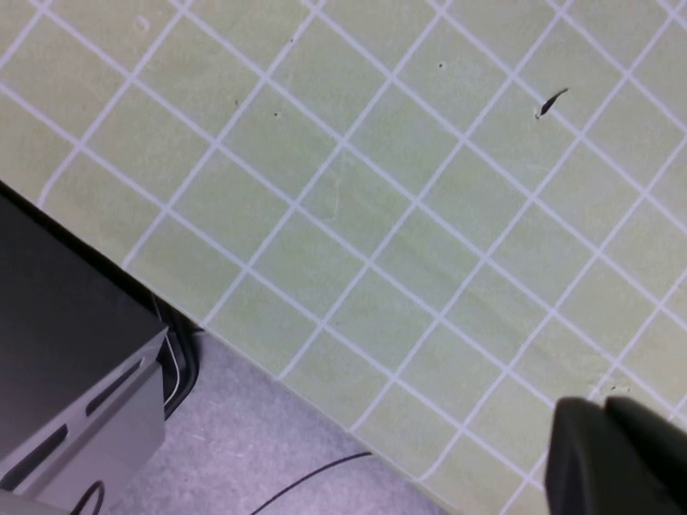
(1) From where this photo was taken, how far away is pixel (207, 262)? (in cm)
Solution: Somewhere near 32.2cm.
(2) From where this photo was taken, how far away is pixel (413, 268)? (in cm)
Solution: Somewhere near 33.7cm.
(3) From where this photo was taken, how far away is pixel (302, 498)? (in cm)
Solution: Somewhere near 109.1cm.
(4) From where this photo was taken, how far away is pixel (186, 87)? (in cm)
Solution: Somewhere near 31.0cm.
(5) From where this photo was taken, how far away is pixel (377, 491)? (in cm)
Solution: Somewhere near 110.7cm.
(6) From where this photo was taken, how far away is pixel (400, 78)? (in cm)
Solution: Somewhere near 32.4cm.
